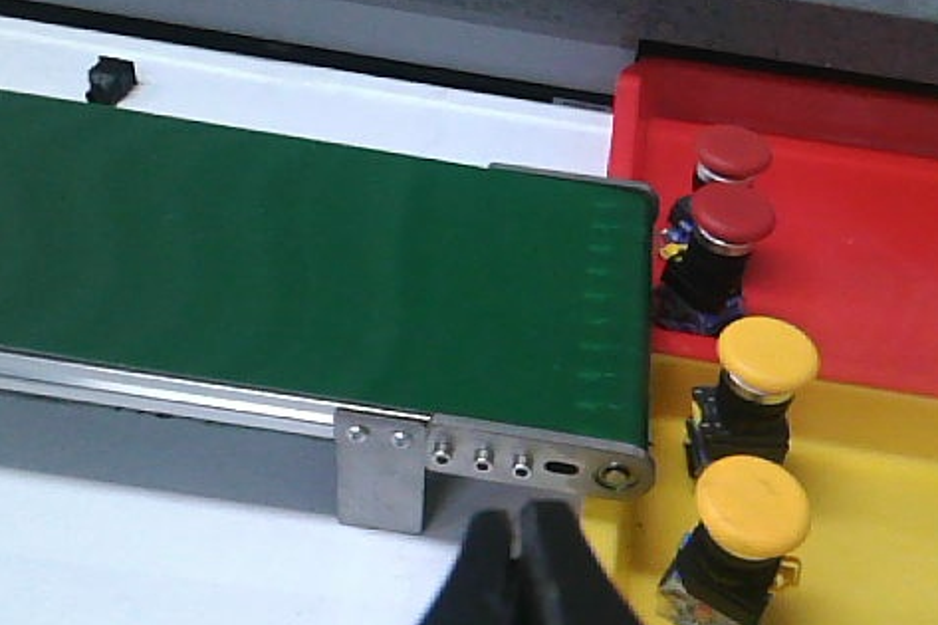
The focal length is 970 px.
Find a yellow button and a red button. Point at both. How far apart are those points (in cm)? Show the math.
Yellow button: pixel (752, 506), depth ≈ 31.8 cm
Red button: pixel (734, 151), depth ≈ 46.1 cm
Difference across the image ≈ 14.2 cm
Depth difference = 46.1 − 31.8 = 14.3 cm
Straight-line distance = √(difference across the image² + depth difference²) = √(14.2² + 14.3²) = 20.2 cm
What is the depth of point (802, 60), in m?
0.568
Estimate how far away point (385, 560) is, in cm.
37.9
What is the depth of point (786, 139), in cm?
60.9
